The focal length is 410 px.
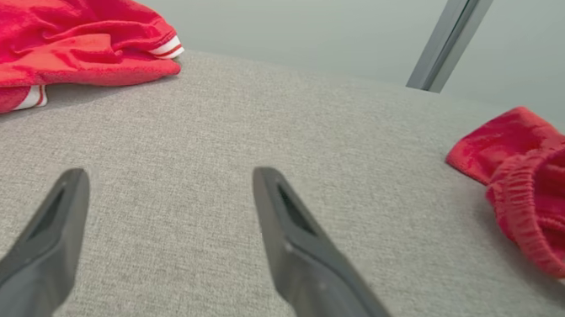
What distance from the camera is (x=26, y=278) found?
0.211 ft

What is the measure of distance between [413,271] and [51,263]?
0.205 m

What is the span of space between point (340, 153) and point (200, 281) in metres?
0.153

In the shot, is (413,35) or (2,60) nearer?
(2,60)

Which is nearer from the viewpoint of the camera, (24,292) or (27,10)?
(24,292)

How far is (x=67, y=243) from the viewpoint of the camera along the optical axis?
0.247ft

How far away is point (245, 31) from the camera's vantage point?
0.721 metres

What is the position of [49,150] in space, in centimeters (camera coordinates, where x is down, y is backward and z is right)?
(-0.4, -23.6, -14.5)

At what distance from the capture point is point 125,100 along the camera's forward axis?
30.3cm

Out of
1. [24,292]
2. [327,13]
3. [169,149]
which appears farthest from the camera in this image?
[327,13]

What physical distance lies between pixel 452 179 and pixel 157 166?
0.672ft

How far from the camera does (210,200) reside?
0.239 metres

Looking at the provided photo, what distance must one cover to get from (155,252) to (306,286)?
14.3 centimetres

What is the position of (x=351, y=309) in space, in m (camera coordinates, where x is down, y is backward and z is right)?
(0.024, -0.071, 0.011)

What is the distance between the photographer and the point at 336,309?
0.071 meters

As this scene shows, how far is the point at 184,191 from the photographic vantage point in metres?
0.239

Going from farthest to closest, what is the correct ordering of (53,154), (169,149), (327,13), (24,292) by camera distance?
(327,13), (169,149), (53,154), (24,292)

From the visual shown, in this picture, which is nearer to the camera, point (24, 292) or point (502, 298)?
point (24, 292)

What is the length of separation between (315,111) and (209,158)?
124 mm

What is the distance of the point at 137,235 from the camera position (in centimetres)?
20.6

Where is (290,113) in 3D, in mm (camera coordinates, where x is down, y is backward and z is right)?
(-36, -347, 5)

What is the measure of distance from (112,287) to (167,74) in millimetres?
210

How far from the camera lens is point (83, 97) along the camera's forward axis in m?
0.294
